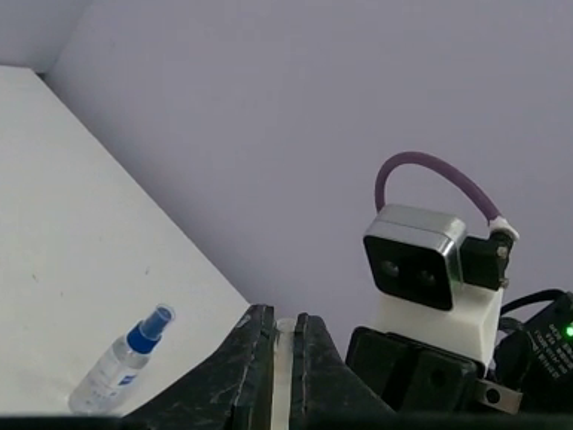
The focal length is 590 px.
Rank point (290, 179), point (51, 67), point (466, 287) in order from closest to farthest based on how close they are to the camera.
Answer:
point (466, 287) → point (290, 179) → point (51, 67)

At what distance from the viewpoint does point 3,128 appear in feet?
2.352

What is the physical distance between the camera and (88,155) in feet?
2.617

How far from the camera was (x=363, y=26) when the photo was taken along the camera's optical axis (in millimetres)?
725

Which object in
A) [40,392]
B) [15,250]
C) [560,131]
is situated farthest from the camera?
[560,131]

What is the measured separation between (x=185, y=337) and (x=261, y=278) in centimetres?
20.0

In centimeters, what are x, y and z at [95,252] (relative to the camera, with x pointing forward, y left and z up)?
(65.9, 21.2, -4.2)

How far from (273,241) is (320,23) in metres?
0.290

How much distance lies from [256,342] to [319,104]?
666 millimetres

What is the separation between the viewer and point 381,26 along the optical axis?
2.355ft

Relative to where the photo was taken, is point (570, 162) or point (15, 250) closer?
point (15, 250)

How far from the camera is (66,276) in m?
0.598

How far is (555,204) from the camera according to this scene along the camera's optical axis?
26.43 inches

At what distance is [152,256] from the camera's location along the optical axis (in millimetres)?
723

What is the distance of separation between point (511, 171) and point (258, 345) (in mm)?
635

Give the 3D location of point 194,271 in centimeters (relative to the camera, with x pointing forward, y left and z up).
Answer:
(76.0, 11.9, -7.4)

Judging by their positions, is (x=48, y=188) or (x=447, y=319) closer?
(x=447, y=319)

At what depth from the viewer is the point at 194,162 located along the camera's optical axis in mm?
839

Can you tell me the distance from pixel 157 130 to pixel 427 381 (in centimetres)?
68.6

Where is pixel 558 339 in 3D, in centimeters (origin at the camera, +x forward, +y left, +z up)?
(28.6, -13.8, -6.3)

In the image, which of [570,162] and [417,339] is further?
[570,162]

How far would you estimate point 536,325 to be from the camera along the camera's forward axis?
298 mm

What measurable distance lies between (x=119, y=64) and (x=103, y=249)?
316 mm
